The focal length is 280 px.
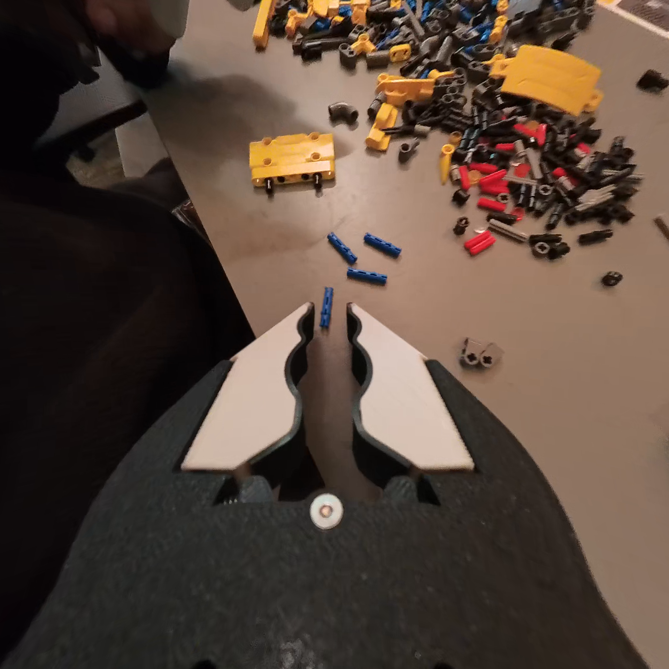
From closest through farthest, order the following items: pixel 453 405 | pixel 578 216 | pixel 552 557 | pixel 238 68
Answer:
pixel 552 557 < pixel 453 405 < pixel 578 216 < pixel 238 68

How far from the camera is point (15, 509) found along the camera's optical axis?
0.409 ft

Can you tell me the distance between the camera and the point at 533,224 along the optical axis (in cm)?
16.8

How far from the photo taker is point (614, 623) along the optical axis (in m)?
0.043

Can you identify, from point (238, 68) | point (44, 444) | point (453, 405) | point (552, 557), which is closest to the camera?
point (552, 557)

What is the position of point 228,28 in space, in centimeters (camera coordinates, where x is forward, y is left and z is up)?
(22.7, 8.6, 24.8)

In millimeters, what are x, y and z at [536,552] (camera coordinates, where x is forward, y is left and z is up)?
(50, -36, -39)

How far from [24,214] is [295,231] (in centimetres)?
15.8

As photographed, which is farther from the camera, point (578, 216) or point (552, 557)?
point (578, 216)

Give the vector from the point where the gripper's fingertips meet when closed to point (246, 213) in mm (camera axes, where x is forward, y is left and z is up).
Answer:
(32, 58, 65)

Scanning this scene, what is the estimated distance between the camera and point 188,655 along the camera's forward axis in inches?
1.46

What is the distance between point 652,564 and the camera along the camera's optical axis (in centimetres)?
12.5

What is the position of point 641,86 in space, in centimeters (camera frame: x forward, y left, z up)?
(18.6, -20.3, 16.4)

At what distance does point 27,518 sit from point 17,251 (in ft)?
0.440

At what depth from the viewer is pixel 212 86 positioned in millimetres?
213

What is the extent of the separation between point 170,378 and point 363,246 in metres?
0.143

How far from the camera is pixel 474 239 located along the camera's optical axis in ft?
0.536

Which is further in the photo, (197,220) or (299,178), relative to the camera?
(197,220)

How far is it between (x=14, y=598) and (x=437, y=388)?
0.197 metres

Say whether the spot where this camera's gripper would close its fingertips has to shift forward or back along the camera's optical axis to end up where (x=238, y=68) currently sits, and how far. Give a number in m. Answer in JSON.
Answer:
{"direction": "forward", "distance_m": 0.063}

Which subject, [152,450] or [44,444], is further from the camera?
[44,444]

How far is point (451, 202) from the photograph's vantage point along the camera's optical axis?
0.176m

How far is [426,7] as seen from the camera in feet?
0.689

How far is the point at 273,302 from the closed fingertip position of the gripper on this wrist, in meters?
0.040

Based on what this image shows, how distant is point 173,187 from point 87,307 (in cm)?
22.0

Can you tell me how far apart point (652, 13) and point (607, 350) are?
0.255m

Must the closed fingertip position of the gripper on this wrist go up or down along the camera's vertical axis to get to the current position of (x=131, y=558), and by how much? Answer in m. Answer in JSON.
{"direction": "down", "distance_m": 0.052}
